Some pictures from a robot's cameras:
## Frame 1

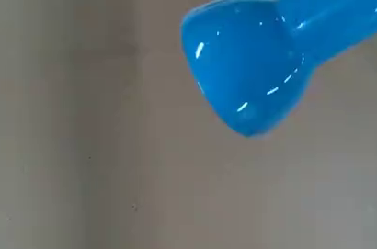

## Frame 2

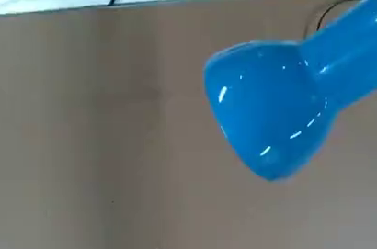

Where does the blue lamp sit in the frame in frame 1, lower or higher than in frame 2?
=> Higher.
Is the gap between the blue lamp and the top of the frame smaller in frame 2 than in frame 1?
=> No.
